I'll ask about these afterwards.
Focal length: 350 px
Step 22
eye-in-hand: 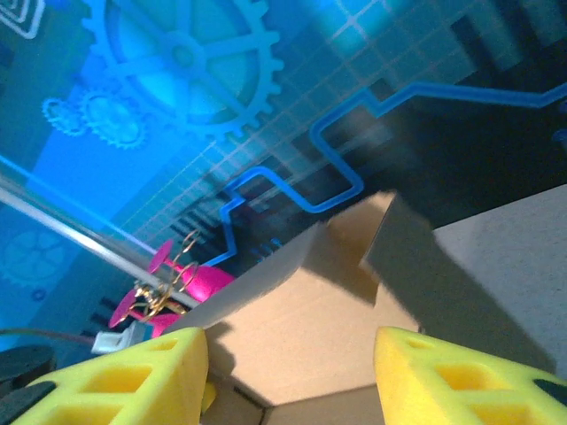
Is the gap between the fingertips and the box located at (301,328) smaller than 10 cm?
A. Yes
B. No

B. No

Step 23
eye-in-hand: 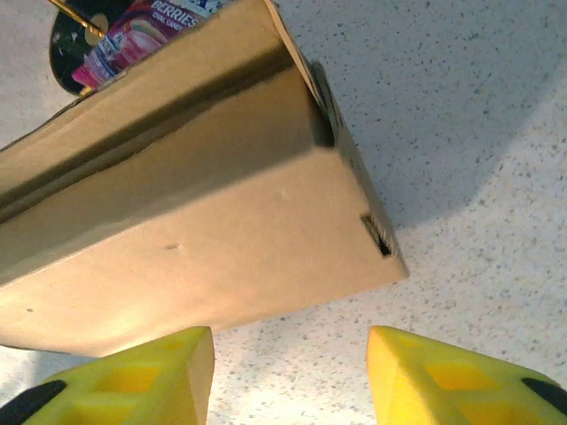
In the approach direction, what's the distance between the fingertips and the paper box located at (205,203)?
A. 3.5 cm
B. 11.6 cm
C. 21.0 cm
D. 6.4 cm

D. 6.4 cm

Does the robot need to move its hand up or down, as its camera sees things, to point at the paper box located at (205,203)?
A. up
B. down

A. up

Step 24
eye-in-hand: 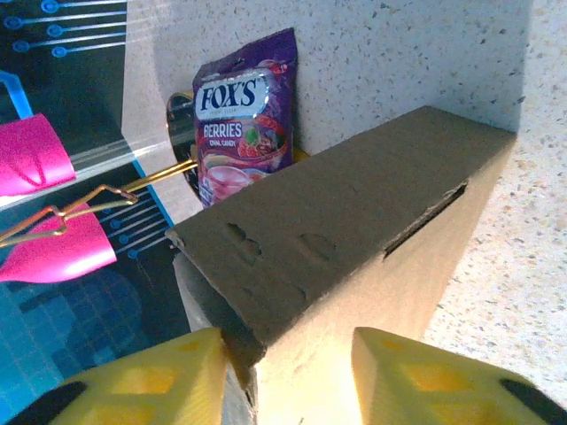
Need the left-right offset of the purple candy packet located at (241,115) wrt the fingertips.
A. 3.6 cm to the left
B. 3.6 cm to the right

A. 3.6 cm to the left

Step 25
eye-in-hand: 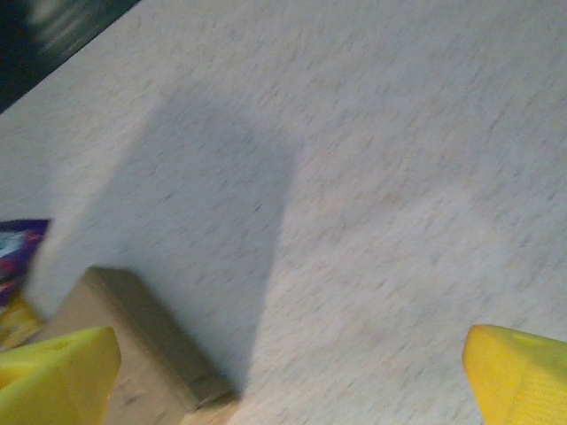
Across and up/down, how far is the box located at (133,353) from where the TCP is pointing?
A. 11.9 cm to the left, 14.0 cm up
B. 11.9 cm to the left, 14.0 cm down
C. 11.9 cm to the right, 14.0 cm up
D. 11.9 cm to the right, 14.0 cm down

B. 11.9 cm to the left, 14.0 cm down

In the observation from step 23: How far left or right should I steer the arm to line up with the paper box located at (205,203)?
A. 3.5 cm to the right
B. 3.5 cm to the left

B. 3.5 cm to the left

